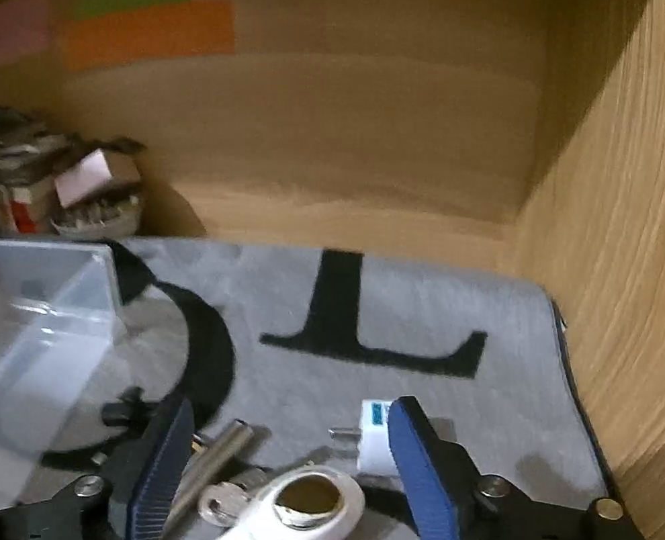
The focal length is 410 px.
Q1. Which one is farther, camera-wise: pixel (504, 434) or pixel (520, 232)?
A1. Pixel (520, 232)

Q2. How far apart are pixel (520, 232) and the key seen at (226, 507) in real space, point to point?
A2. 15.3 inches

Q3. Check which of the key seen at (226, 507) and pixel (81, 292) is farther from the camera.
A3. Pixel (81, 292)

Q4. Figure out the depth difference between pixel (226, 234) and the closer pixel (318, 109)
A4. 2.8 inches

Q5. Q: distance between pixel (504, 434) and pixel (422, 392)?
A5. 2.5 inches

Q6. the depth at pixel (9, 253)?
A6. 10.0 inches

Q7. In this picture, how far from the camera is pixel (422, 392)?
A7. 10.6 inches

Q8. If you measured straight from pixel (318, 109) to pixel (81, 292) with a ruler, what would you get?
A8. 11.4 inches

